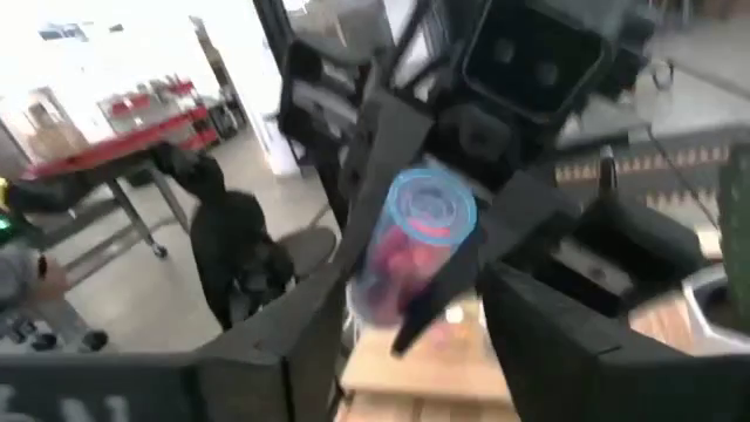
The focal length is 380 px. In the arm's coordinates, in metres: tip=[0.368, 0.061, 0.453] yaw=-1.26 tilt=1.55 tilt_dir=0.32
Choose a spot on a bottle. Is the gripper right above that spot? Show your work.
Bottle: at (409, 239)
Spot straight below the gripper: (421, 293)
Offset right in the picture ≈ 0.001 m
Offset up in the picture ≈ -0.016 m (as if seen from straight overhead; perspective puts the point's pixel above the landing spot)
Picture right, in the arm's axes = (cos(yaw), sin(yaw)) = (cos(-1.26), sin(-1.26)) = (0.306, -0.952)
Picture up, in the arm's axes = (-sin(yaw), cos(yaw)) = (0.952, 0.306)
Move = offset right × picture right + offset up × picture up = 0.001 × (0.306, -0.952) + (-0.016) × (0.952, 0.306) = (-0.015, -0.006) m
Target = tip + move = (0.368, 0.061) + (-0.015, -0.006) = (0.353, 0.055) m
Length of the move = √((-0.015)² + (-0.006)²) = 0.016 m
Lined up (within 0.02 m)? 0.016 < 0.02, so yes
